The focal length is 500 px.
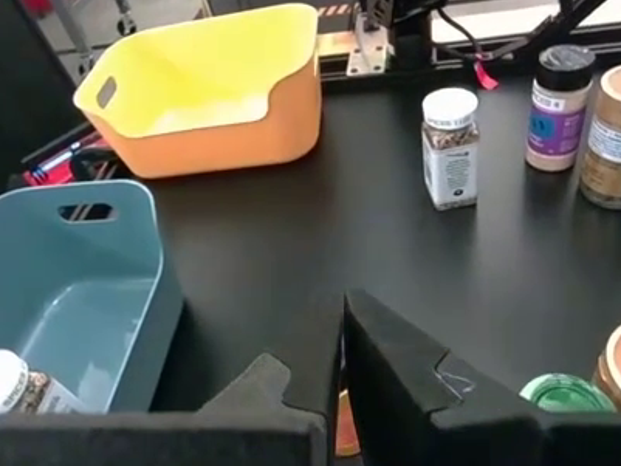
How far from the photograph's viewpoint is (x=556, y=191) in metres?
0.480

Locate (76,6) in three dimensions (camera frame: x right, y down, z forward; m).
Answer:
(-1.408, -1.359, 2.920)

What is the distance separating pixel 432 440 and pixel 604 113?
0.429 m

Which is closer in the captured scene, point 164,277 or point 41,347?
point 164,277

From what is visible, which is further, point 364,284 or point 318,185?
point 318,185

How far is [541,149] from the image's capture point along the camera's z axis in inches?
19.12

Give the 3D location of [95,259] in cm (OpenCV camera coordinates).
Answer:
(-21.2, 2.6, 48.7)

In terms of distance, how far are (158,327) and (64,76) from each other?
1.758 m

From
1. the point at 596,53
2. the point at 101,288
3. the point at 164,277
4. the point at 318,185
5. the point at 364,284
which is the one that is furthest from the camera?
the point at 596,53

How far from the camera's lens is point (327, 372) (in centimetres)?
6.8

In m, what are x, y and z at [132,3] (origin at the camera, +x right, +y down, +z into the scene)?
(-1.251, -1.608, 3.424)

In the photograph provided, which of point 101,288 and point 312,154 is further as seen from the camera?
point 312,154

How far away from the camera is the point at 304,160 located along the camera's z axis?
1.930 ft

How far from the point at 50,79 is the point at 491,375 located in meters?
1.876

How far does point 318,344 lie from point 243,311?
1.261ft

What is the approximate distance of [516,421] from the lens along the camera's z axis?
0.131ft

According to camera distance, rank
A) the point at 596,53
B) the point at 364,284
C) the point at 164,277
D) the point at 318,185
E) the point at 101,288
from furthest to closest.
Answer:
the point at 596,53 → the point at 318,185 → the point at 101,288 → the point at 364,284 → the point at 164,277

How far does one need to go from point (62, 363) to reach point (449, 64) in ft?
1.833

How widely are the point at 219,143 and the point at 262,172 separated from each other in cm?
6.4

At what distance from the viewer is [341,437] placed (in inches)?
13.29

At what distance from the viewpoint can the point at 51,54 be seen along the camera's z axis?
5.774 ft

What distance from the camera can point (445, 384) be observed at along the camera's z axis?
0.065 meters

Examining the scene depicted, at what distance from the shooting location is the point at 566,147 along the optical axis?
1.564 ft
